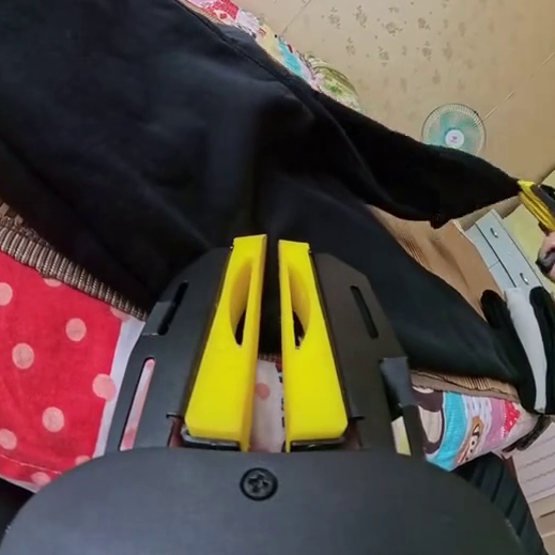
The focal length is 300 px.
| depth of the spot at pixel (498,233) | 90.3 inches. |
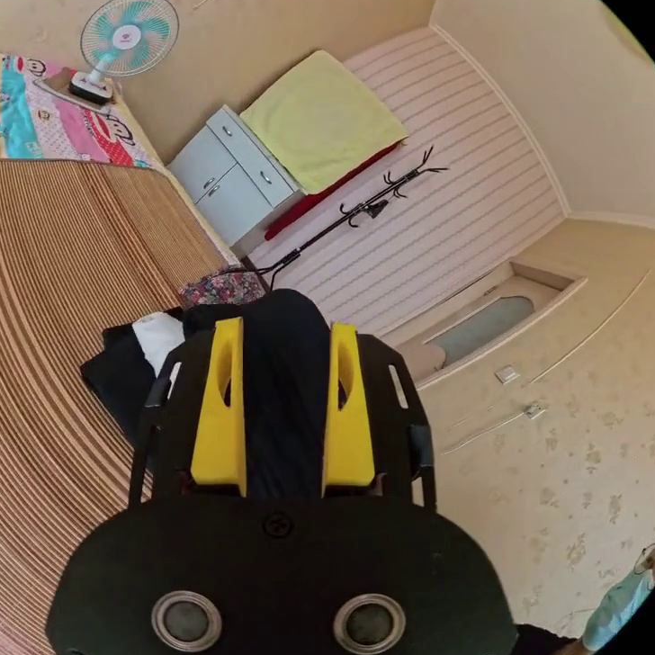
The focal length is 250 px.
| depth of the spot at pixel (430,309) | 99.3 inches. |
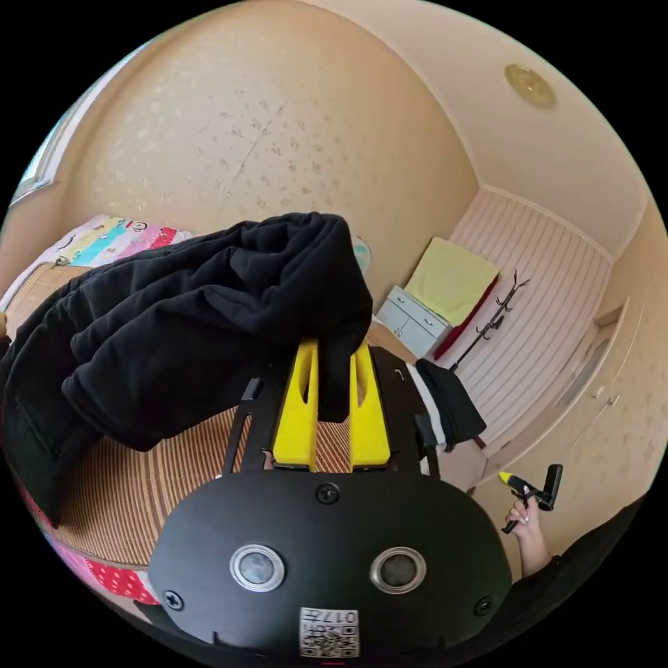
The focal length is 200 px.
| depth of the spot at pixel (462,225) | 98.1 inches. |
